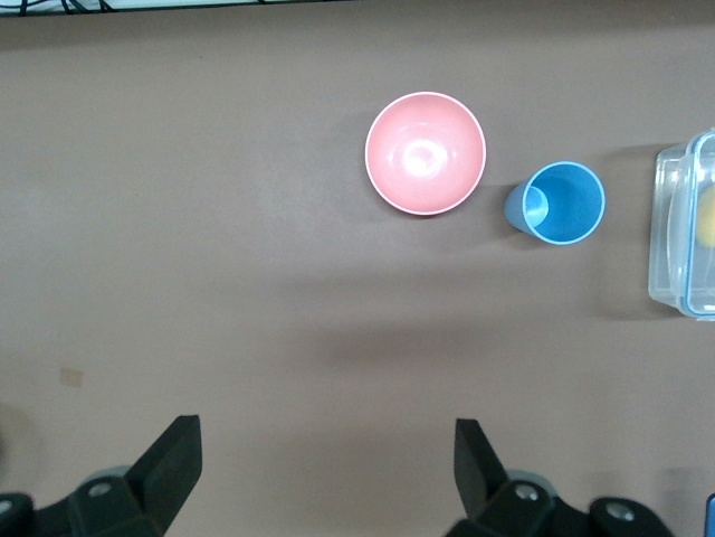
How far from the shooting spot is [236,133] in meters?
0.54

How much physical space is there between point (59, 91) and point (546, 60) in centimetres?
60.5

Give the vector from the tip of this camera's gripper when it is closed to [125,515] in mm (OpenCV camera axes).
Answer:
(-42, -5, -67)

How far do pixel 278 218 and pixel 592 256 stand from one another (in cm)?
40.0

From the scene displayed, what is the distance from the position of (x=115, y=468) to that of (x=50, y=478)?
0.09 m

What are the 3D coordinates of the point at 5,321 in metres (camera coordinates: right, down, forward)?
(-0.472, 0.068, 0.569)

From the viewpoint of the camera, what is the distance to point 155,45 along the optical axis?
1.736 feet

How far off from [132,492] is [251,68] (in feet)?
1.72

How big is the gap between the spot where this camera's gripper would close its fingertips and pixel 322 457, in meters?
0.46

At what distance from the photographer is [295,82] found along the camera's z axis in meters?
0.53

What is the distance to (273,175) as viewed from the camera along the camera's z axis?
542 mm

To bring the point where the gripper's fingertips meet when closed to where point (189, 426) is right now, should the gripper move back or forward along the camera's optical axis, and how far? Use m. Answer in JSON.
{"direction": "back", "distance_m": 0.024}

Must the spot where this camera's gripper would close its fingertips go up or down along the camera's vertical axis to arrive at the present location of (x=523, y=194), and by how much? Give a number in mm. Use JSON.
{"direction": "up", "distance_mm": 137}

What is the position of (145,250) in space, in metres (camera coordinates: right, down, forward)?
(-0.277, -0.026, 0.555)

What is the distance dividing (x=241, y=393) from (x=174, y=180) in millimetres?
288

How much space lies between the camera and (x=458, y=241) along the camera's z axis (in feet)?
1.79

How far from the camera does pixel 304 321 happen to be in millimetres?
560

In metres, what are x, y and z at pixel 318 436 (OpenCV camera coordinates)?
(-0.055, 0.222, 0.576)

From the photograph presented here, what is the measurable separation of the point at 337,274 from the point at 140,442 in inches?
13.98

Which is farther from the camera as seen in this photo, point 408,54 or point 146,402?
point 146,402

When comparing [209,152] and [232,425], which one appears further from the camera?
[232,425]

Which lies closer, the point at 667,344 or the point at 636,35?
the point at 636,35

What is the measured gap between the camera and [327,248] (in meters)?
0.55

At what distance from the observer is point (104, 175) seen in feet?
1.79

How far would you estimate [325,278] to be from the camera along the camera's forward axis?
554 mm
